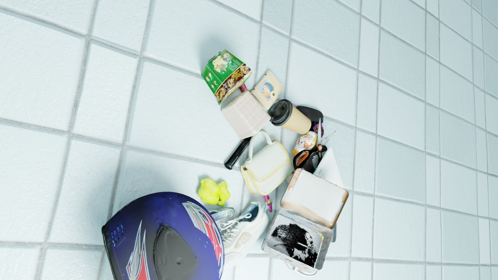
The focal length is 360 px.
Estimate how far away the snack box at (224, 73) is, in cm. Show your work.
Edges: (212, 92), (245, 63)
True size ≈ 12.6 cm
Apparent size = √((245 - 212)² + (92 - 63)²) = 44 px
Depth = focal length × true size / apparent size = 360 × 12.6 / 44 = 103.1 cm
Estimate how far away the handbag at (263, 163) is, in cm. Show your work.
Edges: (246, 184), (284, 146)
True size ≈ 16.5 cm
Apparent size = √((284 - 246)² + (184 - 146)²) = 54 px
Depth = focal length × true size / apparent size = 360 × 16.5 / 54 = 110.0 cm
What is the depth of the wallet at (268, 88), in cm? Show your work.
Edges: (277, 79), (258, 101)
True size ≈ 9.7 cm
Apparent size = √((277 - 258)² + (101 - 79)²) = 29 px
Depth = focal length × true size / apparent size = 360 × 9.7 / 29 = 120.4 cm
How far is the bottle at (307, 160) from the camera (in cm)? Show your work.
Edges: (294, 169), (326, 145)
True size ≈ 13.5 cm
Apparent size = √((326 - 294)² + (169 - 145)²) = 40 px
Depth = focal length × true size / apparent size = 360 × 13.5 / 40 = 121.5 cm
